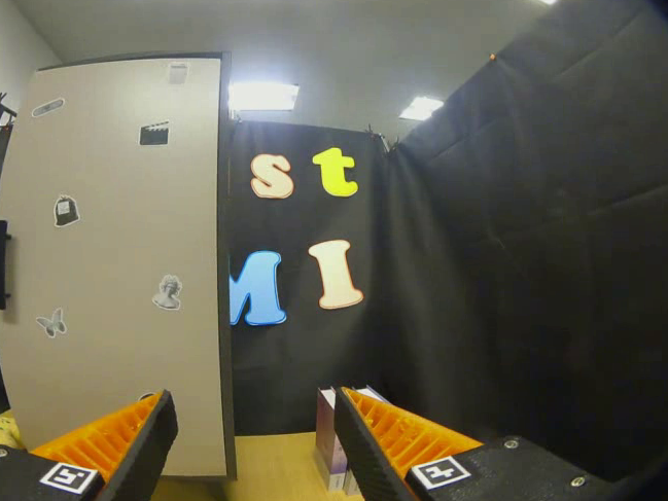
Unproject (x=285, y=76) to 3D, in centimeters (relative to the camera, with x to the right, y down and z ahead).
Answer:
(-33.4, -172.5, 250.9)

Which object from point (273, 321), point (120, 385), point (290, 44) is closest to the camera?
point (120, 385)

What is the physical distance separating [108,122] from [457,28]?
2628 millimetres

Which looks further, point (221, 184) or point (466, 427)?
point (466, 427)

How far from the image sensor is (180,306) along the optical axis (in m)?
0.309

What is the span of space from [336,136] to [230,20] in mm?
1372

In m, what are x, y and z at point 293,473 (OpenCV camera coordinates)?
(-0.048, 0.550, 0.565)

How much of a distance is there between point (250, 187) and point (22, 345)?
1101 millimetres

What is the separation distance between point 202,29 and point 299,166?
5.249 ft

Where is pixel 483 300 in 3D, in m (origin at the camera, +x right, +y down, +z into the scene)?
(0.452, 0.165, 0.908)

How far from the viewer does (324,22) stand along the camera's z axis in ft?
6.012

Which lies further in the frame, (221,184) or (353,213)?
(353,213)

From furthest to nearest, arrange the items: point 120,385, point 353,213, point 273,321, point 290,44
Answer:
point 290,44, point 353,213, point 273,321, point 120,385

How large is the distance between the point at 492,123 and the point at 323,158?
79.9 centimetres

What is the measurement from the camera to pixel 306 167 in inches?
54.46

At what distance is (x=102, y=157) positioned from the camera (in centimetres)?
29.7

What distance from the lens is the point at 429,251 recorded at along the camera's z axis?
1178 mm

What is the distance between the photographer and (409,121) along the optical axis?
136.46 inches

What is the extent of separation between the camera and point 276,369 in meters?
1.048

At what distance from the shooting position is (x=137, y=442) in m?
0.084

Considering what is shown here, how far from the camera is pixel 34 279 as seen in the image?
10.01 inches

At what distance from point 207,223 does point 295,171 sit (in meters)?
1.087

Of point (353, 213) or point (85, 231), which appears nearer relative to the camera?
point (85, 231)
